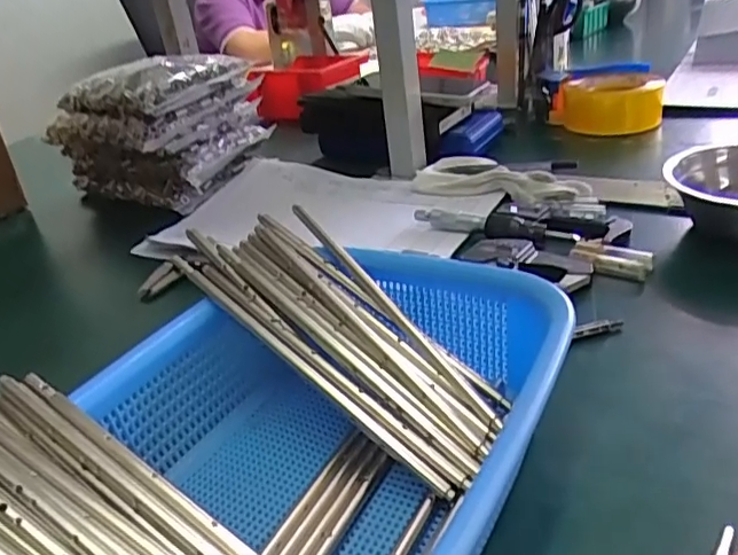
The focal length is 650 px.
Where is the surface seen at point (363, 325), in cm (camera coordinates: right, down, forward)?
(-0.3, 2.7, 37.0)

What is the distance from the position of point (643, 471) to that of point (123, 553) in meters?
0.246

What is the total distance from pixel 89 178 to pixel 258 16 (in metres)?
0.636

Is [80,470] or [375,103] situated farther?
[375,103]

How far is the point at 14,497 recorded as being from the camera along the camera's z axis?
9.90 inches

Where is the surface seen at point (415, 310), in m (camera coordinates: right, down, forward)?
(0.029, 0.020, 0.399)

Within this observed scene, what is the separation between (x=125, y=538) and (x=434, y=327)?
0.686 ft

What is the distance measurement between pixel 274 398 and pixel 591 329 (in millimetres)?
208

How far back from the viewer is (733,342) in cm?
39.7

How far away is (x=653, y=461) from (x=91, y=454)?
272 mm

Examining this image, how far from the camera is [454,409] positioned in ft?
1.109

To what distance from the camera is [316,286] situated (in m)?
0.388

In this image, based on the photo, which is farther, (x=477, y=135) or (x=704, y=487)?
(x=477, y=135)

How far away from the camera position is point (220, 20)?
122.9cm

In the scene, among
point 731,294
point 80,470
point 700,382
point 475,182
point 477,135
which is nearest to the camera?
point 80,470

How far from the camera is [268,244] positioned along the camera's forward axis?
0.411 m

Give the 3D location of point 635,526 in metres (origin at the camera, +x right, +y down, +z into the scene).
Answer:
(0.123, 0.115, 0.299)

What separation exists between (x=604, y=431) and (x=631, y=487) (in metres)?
0.037

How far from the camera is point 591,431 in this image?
13.75 inches

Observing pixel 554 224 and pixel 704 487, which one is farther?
pixel 554 224

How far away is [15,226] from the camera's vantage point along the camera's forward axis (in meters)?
0.749

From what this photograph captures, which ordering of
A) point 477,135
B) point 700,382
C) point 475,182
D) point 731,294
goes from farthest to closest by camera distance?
point 477,135 > point 475,182 > point 731,294 > point 700,382

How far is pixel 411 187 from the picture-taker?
25.81 inches
